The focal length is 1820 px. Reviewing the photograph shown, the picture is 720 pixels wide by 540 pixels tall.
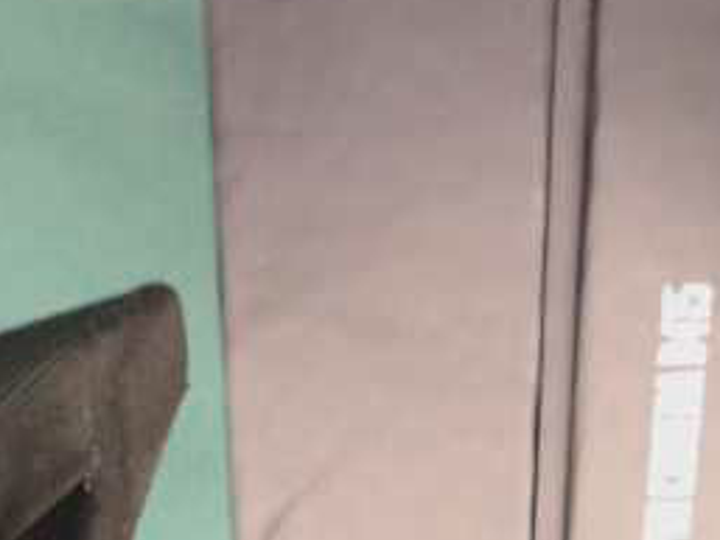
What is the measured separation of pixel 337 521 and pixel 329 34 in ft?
0.163

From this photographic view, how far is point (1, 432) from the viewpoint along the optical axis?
0.121 meters

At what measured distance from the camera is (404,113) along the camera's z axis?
0.152 metres

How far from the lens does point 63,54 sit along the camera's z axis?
24.5cm

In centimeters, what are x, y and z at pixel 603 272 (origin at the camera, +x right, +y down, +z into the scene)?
(2.1, 0.0, 15.8)

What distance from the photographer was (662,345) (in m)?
0.161

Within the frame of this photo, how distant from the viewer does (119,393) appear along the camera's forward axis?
14.4cm

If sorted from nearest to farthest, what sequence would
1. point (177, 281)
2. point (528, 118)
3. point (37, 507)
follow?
point (37, 507)
point (528, 118)
point (177, 281)

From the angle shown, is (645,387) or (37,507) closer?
(37,507)

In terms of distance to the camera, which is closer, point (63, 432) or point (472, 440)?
point (63, 432)

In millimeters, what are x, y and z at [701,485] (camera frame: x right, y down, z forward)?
(31, 20, 168)

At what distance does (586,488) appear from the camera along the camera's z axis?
0.556 feet

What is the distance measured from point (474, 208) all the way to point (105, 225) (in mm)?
110

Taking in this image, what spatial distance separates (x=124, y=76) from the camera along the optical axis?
245 mm

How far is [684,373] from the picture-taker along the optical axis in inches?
6.38

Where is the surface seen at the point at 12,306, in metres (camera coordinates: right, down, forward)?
(-0.050, 0.005, 0.265)

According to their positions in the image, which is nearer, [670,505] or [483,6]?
[483,6]

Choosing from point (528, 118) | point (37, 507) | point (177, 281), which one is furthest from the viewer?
point (177, 281)

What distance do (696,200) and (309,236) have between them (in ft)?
0.110

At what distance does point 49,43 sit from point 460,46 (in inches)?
4.25

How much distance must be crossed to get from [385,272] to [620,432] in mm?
27

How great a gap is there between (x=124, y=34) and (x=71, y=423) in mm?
116

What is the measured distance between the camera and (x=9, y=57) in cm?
24.6
